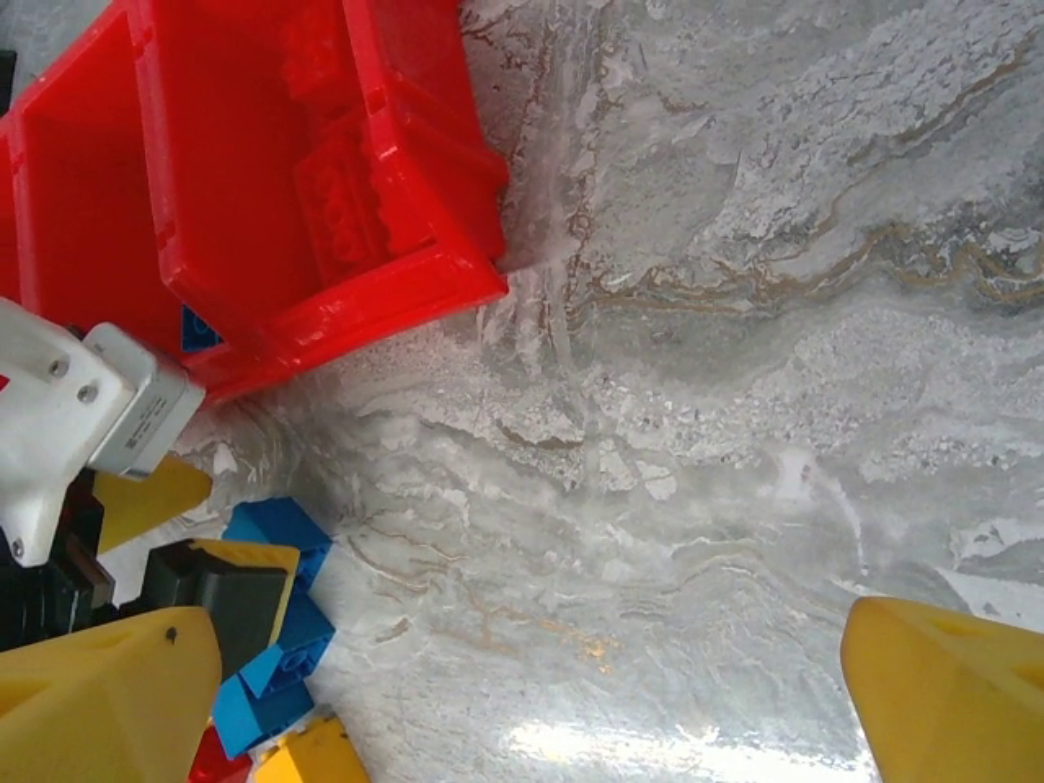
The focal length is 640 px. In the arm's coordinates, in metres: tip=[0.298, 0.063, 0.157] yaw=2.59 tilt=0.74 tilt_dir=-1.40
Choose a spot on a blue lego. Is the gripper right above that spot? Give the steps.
Blue lego: pixel (278, 521)
Where the gripper would land: (748, 523)
Offset right in the picture ≈ -0.218 m
Offset up in the picture ≈ -0.006 m
Picture right, in the arm's axes = (cos(yaw), sin(yaw)) = (cos(2.59), sin(2.59)) = (-0.852, 0.524)
Picture up, in the arm's axes = (-sin(yaw), cos(yaw)) = (-0.524, -0.852)
Move = offset right × picture right + offset up × picture up = -0.218 × (-0.852, 0.524) + (-0.006) × (-0.524, -0.852) = (0.189, -0.109) m
Goal = tip + move = (0.298, 0.063) + (0.189, -0.109) = (0.487, -0.046) m
Distance to move = √(0.189² + (-0.109)²) = 0.218 m
Lined up (within 0.02 m)? 0.218 ≥ 0.02, so no
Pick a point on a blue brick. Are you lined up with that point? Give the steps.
Blue brick: pixel (248, 721)
Where the gripper would land: (748, 523)
Offset right in the picture ≈ -0.226 m
Offset up in the picture ≈ -0.099 m
Picture right, in the arm's axes = (cos(yaw), sin(yaw)) = (cos(2.59), sin(2.59)) = (-0.852, 0.524)
Picture up, in the arm's axes = (-sin(yaw), cos(yaw)) = (-0.524, -0.852)
Move = offset right × picture right + offset up × picture up = -0.226 × (-0.852, 0.524) + (-0.099) × (-0.524, -0.852) = (0.244, -0.034) m
Goal = tip + move = (0.298, 0.063) + (0.244, -0.034) = (0.542, 0.029) m
Distance to move = √(0.244² + (-0.034)²) = 0.246 m
Lined up (within 0.02 m)? 0.246 ≥ 0.02, so no
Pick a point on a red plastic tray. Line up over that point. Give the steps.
Red plastic tray: pixel (278, 167)
Where the gripper would land: (748, 523)
Offset right in the picture ≈ -0.194 m
Offset up in the picture ≈ 0.160 m
Picture right, in the arm's axes = (cos(yaw), sin(yaw)) = (cos(2.59), sin(2.59)) = (-0.852, 0.524)
Picture up, in the arm's axes = (-sin(yaw), cos(yaw)) = (-0.524, -0.852)
Move = offset right × picture right + offset up × picture up = -0.194 × (-0.852, 0.524) + 0.160 × (-0.524, -0.852) = (0.081, -0.238) m
Goal = tip + move = (0.298, 0.063) + (0.081, -0.238) = (0.379, -0.175) m
Distance to move = √(0.081² + (-0.238)²) = 0.251 m
Already lined up (within 0.02 m)? 0.251 ≥ 0.02, so no
